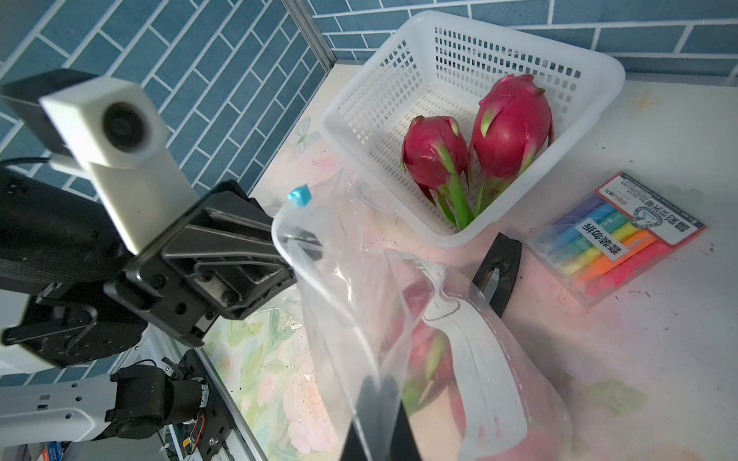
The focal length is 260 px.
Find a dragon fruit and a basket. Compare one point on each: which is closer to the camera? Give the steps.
Dragon fruit: pixel (434, 146), depth ≈ 34.2 cm
Basket: pixel (436, 66), depth ≈ 48.4 cm
Depths: 34.2 < 48.4
Closer: dragon fruit
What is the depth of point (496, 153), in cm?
33.3
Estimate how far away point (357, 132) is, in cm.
49.6
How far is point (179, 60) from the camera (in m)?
0.513
